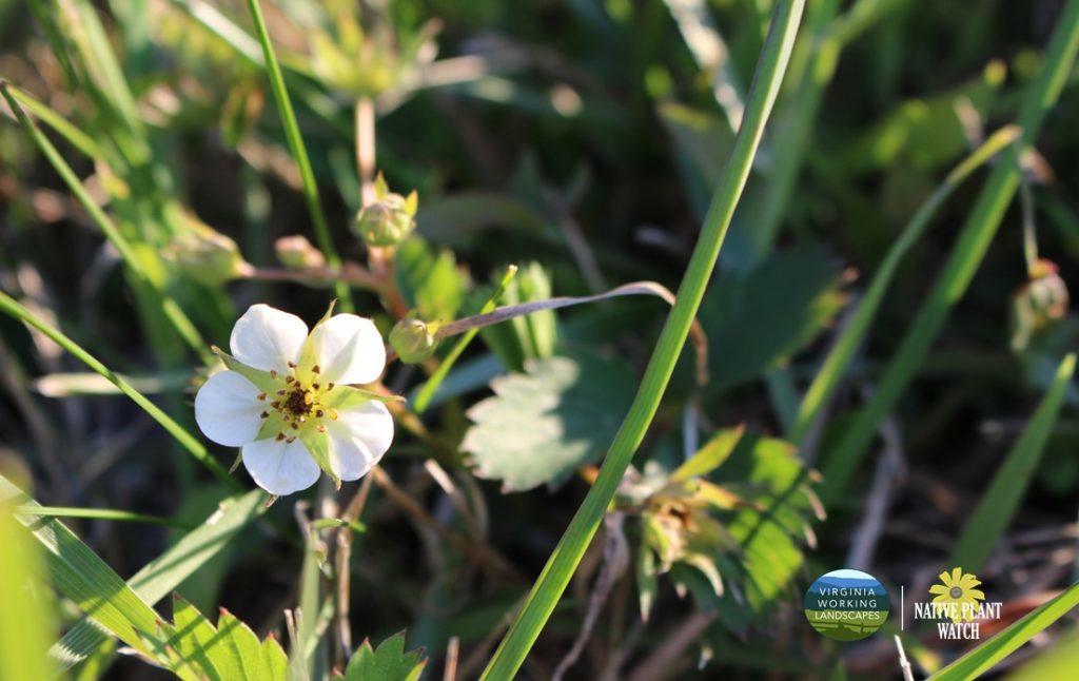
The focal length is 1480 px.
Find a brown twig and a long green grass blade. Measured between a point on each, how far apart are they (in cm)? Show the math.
Brown twig: at (347, 566), depth ≈ 15.2 cm
Long green grass blade: at (884, 280), depth ≈ 17.2 cm
Offset in the image plane ≈ 6.7 cm
Depth offset = 17.2 - 15.2 = 2.0 cm
Straight-line distance = sqrt(offset in the image plane^2 + depth offset^2) = sqrt(6.7^2 + 2.0^2) = 7.0 cm
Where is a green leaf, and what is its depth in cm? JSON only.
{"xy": [169, 571], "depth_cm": 14.9}
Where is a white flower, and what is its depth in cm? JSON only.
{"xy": [299, 400], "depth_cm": 14.3}
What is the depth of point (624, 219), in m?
0.22
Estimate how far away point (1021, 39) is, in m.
0.23
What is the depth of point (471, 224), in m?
0.21
